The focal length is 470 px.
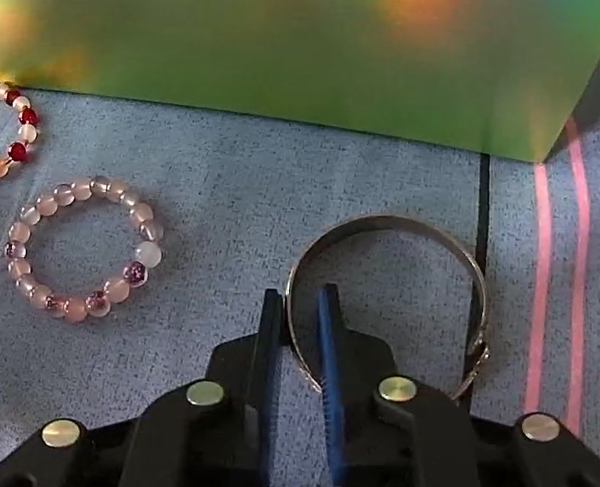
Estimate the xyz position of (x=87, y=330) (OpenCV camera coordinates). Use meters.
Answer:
(-0.065, 0.029, 0.133)

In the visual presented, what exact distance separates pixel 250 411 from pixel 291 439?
0.04 metres

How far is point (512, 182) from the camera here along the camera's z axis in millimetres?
146

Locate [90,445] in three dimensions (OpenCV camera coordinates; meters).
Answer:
(-0.035, 0.036, 0.069)

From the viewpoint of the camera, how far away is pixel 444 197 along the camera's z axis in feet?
0.48

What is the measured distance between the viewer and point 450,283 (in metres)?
0.13

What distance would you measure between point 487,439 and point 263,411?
4.1 centimetres

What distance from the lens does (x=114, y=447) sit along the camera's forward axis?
0.07 m

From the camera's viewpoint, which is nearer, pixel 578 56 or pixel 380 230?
pixel 578 56

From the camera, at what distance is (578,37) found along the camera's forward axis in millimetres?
96

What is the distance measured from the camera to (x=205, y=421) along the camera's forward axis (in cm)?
7.5

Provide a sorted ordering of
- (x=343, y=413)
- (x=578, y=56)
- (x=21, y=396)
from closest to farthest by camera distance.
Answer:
(x=343, y=413)
(x=578, y=56)
(x=21, y=396)

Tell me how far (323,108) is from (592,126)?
0.10 metres

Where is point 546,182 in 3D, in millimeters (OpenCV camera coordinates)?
(84, -19, 143)

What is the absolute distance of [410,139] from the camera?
15.3cm

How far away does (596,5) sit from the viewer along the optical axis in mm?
86

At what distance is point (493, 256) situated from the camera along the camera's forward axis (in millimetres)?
135

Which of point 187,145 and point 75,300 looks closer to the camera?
point 75,300

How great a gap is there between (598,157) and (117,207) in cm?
17.4

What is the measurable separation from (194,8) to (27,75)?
0.10 m

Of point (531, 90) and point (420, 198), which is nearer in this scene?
point (531, 90)

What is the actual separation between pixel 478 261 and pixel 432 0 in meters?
0.08

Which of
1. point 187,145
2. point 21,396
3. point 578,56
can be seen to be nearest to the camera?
point 578,56
